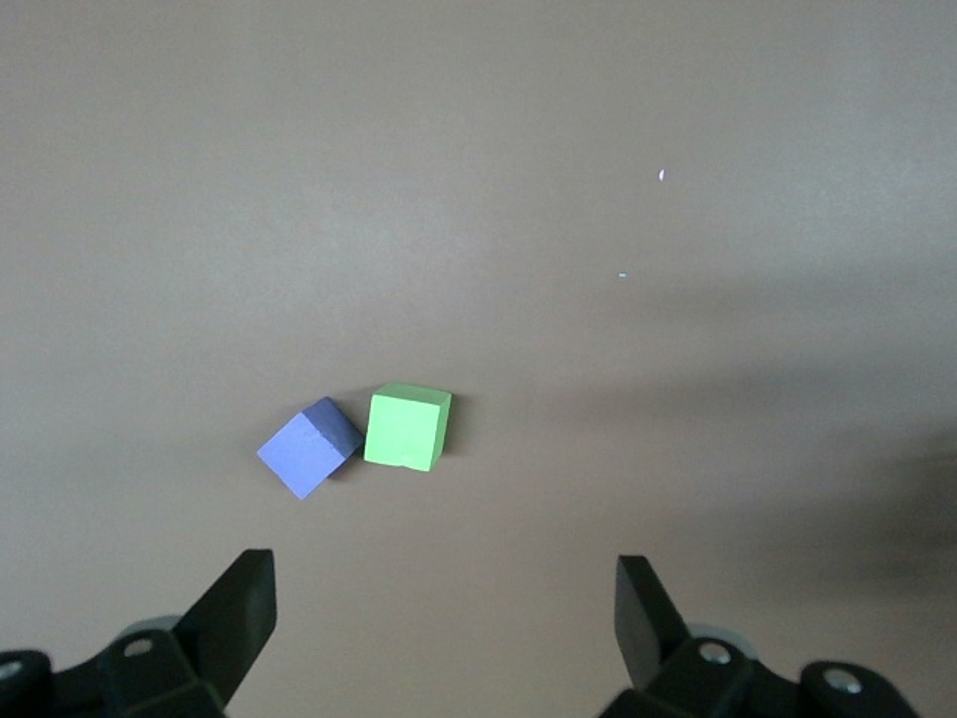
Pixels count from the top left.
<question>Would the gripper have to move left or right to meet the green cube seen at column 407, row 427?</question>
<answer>My answer: left.</answer>
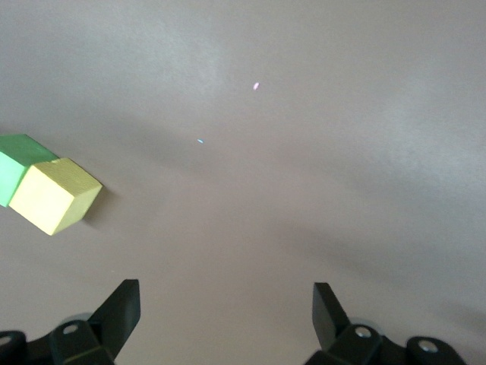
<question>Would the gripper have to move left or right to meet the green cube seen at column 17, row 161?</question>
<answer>My answer: left.</answer>
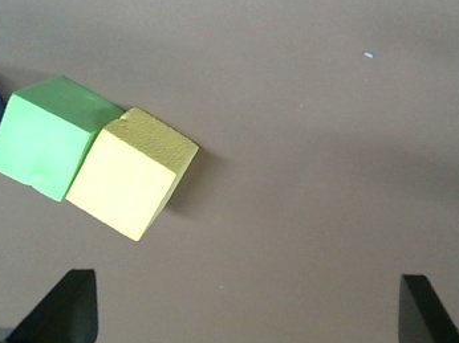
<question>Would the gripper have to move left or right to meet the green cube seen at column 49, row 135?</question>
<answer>My answer: left.</answer>
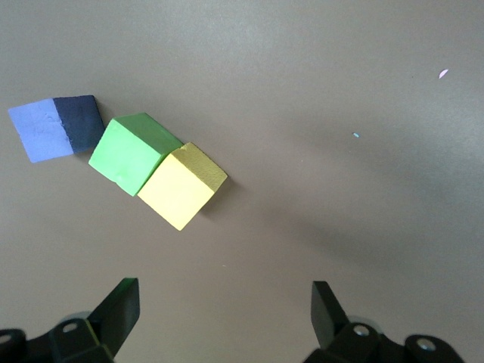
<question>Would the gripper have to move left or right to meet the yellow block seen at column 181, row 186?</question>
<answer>My answer: left.</answer>
